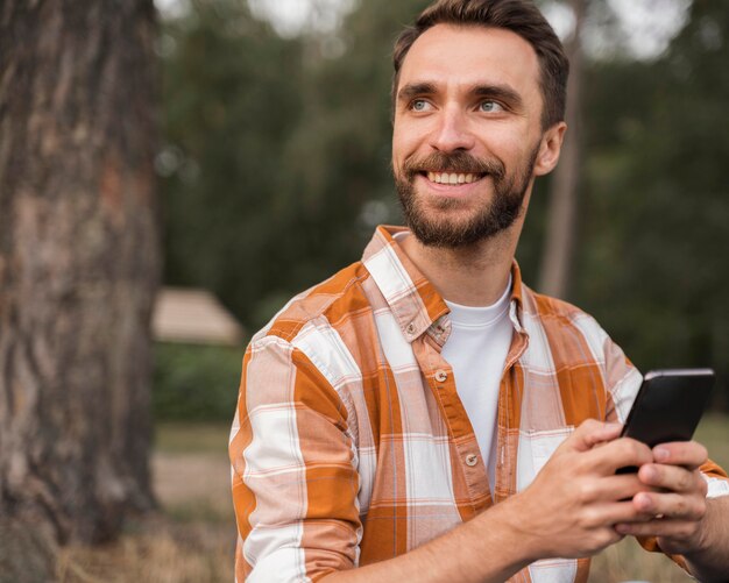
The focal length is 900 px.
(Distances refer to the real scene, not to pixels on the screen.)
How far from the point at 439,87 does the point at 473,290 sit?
0.48m

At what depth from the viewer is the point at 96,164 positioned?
3.63 meters

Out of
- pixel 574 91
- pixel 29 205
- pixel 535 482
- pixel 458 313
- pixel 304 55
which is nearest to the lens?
pixel 535 482

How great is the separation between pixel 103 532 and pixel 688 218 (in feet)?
67.0

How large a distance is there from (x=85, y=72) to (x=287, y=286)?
25705 millimetres

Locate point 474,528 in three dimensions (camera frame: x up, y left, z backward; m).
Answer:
(-0.41, -0.19, -1.55)

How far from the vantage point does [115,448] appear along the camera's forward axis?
12.8 feet

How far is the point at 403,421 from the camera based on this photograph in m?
1.86

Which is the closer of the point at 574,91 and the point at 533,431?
the point at 533,431

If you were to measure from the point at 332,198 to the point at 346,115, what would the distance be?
4.69 m

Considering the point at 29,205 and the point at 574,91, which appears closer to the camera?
the point at 29,205

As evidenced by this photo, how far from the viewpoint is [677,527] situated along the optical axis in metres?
1.58

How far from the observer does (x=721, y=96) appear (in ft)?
65.5

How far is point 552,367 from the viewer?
216 centimetres

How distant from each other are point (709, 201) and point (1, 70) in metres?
20.6

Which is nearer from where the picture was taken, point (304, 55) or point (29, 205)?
point (29, 205)

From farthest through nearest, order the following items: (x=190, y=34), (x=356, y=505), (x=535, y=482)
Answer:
(x=190, y=34)
(x=356, y=505)
(x=535, y=482)

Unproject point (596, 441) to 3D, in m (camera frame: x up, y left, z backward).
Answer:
(-0.25, -0.38, -1.47)

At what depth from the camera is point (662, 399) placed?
4.83 feet

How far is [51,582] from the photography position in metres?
2.84

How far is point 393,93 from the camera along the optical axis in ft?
8.16

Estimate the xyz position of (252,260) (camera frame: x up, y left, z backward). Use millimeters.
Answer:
(1015, 3629, -29016)

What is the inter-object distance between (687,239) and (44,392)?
20.8 metres
